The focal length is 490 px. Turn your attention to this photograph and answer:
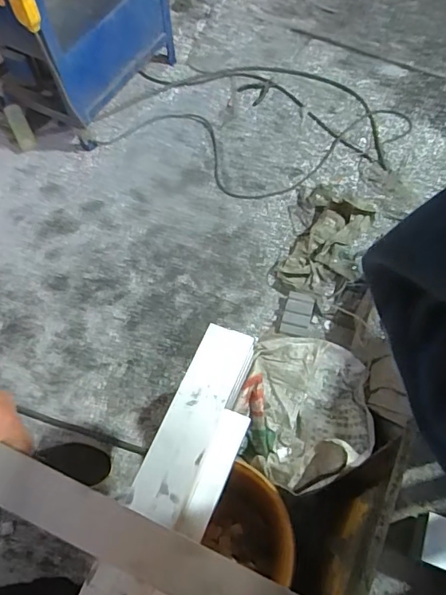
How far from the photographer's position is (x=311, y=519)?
1076 millimetres

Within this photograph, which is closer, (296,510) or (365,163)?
(296,510)

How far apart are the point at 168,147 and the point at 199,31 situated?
52.5 centimetres

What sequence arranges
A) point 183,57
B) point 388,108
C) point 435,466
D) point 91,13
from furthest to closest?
point 183,57
point 388,108
point 91,13
point 435,466

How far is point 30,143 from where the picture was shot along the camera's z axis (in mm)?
1583

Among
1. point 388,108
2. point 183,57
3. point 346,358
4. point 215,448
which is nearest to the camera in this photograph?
point 215,448

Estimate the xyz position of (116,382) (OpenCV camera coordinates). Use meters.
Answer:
(-0.268, 0.216, 1.250)

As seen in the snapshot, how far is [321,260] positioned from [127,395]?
63.2 centimetres

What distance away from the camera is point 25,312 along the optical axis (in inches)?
52.57

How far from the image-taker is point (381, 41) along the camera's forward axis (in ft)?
5.696

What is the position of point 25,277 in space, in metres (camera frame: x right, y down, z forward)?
(-0.548, -0.053, 1.385)

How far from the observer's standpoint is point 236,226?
1.461m

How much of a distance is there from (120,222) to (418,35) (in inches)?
50.08

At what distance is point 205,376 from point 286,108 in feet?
3.847

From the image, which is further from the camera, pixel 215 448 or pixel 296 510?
pixel 296 510

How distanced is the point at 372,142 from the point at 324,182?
20.6 centimetres

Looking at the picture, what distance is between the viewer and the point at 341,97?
5.399 ft

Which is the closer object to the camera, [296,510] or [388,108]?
[296,510]

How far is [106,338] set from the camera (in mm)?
1301

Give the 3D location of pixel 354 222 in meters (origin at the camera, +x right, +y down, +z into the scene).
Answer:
(0.378, -0.215, 1.387)

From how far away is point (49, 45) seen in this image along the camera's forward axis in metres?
1.335

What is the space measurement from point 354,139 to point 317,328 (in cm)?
67.6

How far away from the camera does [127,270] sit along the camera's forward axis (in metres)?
1.394
